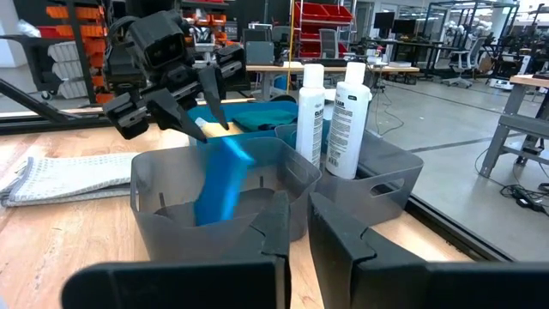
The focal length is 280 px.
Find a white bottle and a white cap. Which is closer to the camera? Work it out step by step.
White bottle: at (353, 94), depth ≈ 40.7 cm
White cap: at (313, 74), depth ≈ 36.5 cm
Compare the depths: 36.5 < 40.7
Closer: white cap
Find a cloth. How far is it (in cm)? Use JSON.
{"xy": [65, 179], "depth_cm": 43.1}
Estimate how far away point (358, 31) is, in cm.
519.5
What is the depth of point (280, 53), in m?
2.575
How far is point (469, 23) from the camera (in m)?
4.760
